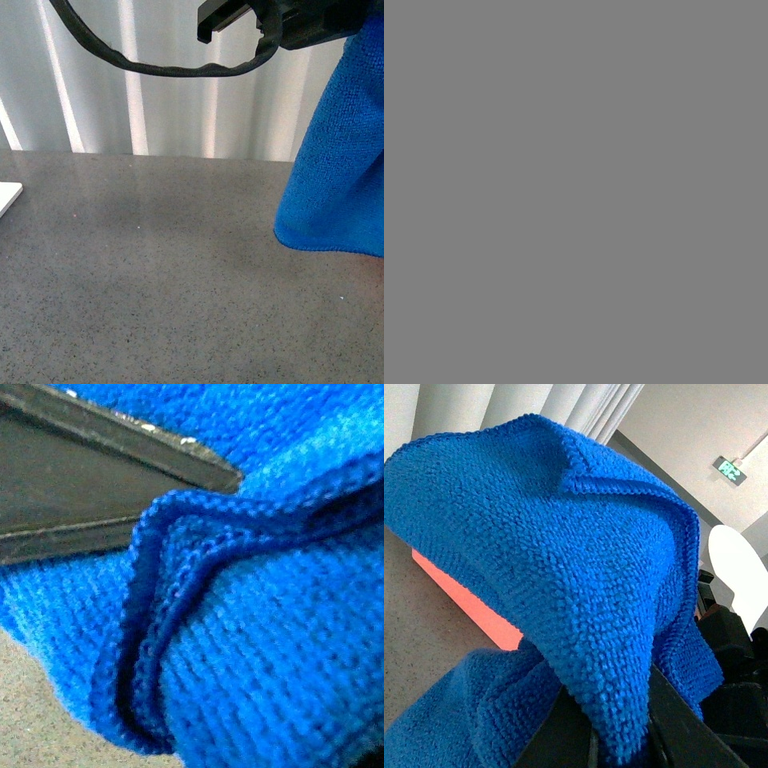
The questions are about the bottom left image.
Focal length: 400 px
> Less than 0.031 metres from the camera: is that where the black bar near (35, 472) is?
no
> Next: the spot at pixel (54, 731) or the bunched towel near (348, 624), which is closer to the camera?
the bunched towel near (348, 624)
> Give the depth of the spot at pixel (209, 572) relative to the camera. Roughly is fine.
roughly 6 centimetres
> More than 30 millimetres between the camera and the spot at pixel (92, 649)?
yes
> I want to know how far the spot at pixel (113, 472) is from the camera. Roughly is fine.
roughly 7 centimetres
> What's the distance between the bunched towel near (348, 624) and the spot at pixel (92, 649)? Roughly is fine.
roughly 4 centimetres
